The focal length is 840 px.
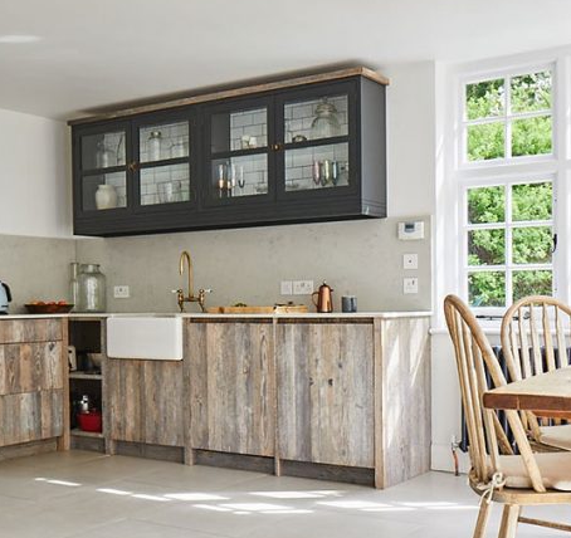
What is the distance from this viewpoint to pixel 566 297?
4834 millimetres

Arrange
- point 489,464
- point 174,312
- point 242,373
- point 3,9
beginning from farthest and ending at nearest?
point 174,312
point 242,373
point 3,9
point 489,464

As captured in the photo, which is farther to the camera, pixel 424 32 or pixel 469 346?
pixel 424 32

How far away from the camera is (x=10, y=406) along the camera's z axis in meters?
5.36

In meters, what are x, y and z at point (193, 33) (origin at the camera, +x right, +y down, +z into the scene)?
(-0.50, -1.26, 4.56)

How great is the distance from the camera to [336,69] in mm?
5294

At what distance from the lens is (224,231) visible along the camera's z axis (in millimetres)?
5923

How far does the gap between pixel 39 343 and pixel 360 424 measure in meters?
2.34

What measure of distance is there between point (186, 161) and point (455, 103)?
1791mm

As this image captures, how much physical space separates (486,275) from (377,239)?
699mm

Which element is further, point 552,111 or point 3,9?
point 552,111

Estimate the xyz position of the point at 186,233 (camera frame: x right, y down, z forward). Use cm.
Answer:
(-72, -26, 611)

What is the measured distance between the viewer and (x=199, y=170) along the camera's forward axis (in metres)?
5.58

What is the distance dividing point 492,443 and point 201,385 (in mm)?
2899

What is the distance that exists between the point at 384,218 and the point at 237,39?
1.41 meters

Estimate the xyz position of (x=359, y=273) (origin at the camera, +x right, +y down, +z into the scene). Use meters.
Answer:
(0.47, 0.03, 5.34)

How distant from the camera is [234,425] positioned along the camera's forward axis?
4934mm

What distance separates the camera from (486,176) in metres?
5.15

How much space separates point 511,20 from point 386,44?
702mm

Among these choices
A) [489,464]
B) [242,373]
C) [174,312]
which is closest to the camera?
[489,464]

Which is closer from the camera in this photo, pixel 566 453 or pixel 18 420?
pixel 566 453

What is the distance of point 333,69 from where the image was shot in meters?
5.30

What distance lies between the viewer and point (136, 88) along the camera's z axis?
567cm
